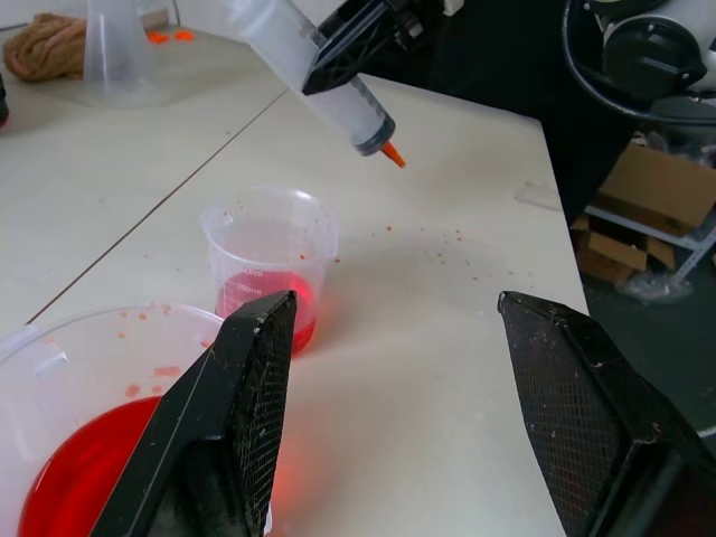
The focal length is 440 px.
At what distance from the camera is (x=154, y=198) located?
0.383 meters

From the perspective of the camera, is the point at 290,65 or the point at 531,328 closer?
the point at 531,328

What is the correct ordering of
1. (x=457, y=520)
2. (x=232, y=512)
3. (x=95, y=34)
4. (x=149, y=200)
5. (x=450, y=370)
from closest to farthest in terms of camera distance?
1. (x=232, y=512)
2. (x=457, y=520)
3. (x=450, y=370)
4. (x=149, y=200)
5. (x=95, y=34)

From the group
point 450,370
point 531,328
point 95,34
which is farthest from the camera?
point 95,34

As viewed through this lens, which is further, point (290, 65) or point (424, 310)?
point (424, 310)

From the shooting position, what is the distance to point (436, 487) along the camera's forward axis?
0.238 metres

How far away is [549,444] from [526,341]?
2.0cm

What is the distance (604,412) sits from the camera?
0.201 ft

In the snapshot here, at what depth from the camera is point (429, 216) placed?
0.444 meters

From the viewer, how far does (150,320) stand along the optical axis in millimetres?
176

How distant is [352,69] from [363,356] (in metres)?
0.183

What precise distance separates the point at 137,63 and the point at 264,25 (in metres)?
0.315

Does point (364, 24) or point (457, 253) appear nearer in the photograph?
point (364, 24)

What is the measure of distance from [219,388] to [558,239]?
0.464 meters

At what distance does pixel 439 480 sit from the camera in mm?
241

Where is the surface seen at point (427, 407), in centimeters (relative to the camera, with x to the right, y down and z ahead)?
(4.5, 8.5, 27.4)

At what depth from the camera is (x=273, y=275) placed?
242 mm

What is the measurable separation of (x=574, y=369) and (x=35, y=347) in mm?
167

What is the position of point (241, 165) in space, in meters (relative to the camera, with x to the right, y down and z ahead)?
(-0.117, -0.109, 0.452)

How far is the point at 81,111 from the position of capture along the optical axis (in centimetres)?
46.8

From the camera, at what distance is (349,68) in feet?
0.872

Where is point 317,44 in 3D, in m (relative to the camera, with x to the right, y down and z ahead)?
(-0.023, -0.139, 0.267)

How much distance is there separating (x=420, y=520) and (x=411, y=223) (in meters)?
0.268
